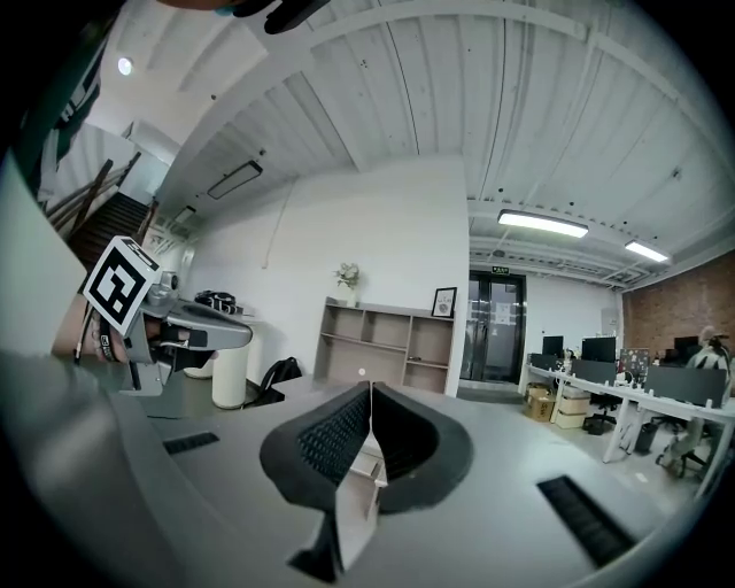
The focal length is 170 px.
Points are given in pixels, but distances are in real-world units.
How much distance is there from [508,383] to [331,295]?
3.95 m

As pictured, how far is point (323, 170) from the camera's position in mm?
1856

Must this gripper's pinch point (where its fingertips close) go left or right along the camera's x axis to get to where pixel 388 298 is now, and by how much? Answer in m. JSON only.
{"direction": "right", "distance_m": 0.144}

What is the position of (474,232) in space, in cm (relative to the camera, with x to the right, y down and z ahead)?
(168.8, -100.1, 245.4)

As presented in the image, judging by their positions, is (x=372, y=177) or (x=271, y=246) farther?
(x=271, y=246)

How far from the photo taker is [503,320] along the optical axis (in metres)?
3.13

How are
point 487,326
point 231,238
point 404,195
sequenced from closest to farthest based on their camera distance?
point 404,195 → point 231,238 → point 487,326

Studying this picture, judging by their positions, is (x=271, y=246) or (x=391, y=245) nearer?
(x=391, y=245)

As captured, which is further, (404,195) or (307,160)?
(307,160)

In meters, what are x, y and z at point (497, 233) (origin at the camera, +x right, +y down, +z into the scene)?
(2.033, -0.970, 2.307)

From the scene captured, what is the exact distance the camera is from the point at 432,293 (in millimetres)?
1163

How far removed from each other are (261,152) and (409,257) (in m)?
2.23

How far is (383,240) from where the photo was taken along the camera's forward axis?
1.37m

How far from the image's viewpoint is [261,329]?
1602 millimetres

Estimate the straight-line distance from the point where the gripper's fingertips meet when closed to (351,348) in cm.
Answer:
121.0

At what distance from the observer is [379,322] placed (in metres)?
1.24

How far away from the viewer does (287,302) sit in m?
1.55

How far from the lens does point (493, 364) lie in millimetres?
3029

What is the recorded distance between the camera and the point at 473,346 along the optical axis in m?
3.25

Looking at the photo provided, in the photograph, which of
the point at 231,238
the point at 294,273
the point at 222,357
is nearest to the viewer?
the point at 222,357

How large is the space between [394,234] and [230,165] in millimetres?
2579

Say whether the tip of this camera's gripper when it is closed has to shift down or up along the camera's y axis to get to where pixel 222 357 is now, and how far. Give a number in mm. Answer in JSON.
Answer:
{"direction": "down", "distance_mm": 438}

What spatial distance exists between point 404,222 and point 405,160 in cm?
81.5

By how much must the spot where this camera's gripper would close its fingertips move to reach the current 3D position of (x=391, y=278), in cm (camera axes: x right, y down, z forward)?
(16.4, -17.4, 117.4)

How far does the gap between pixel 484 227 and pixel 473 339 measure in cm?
224.4

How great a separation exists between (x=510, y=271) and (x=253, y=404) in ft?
15.06

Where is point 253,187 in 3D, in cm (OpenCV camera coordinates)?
(-186.4, -171.0, 220.0)
